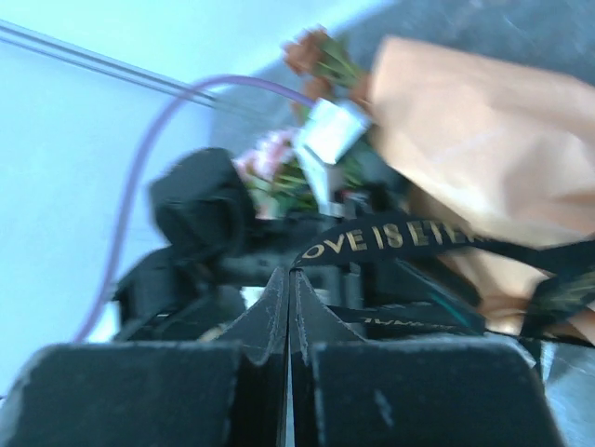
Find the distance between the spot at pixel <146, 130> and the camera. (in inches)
32.1 inches.
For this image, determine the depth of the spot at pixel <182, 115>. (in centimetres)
85.9 centimetres.
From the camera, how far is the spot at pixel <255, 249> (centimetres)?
27.1 centimetres.
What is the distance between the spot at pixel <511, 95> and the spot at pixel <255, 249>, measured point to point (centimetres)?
19.3 centimetres.
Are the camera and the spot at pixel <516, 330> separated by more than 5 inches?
Yes.
